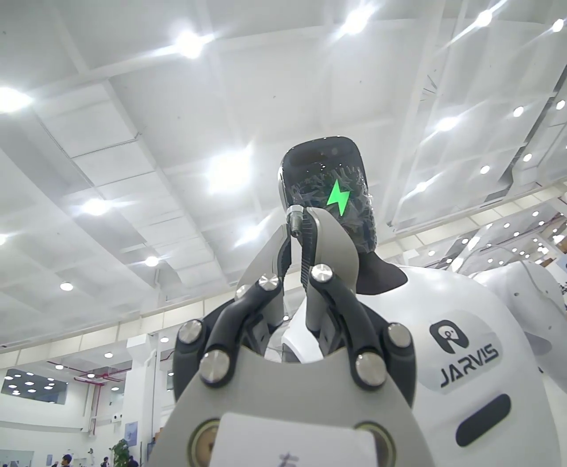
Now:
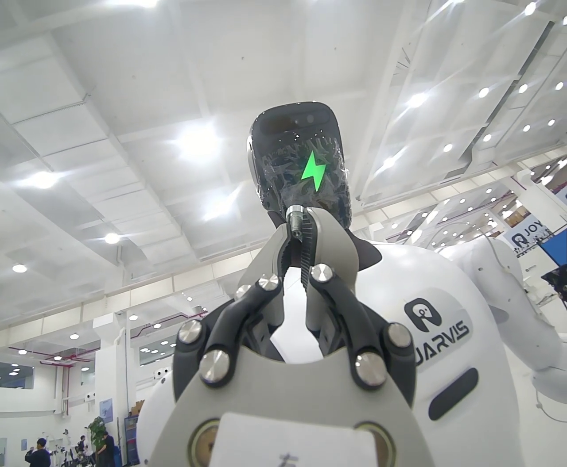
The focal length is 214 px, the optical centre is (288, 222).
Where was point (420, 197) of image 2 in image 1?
[459, 221]
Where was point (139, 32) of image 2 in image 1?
[184, 80]
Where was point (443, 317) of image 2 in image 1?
[470, 340]
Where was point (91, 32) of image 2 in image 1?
[143, 81]
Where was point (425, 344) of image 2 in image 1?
[451, 365]
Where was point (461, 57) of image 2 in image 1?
[490, 79]
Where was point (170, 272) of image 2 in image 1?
[202, 295]
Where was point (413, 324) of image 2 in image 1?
[439, 345]
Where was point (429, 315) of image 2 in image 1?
[456, 336]
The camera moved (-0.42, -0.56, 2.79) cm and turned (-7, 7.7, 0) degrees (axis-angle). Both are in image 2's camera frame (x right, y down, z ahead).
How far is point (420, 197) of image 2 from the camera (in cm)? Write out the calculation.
In image 1: (459, 221)
Lens distortion: small
Without the rotation = (459, 221) rotated by (7, -7.7, 0) degrees = (417, 196)
Parallax in x = 417 - 420 = -3 px, too small to triangulate
Depth ≈ 505.7 cm
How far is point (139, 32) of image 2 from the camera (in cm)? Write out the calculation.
In image 1: (184, 80)
Lens distortion: too large to triangulate
Depth ≈ 205.2 cm
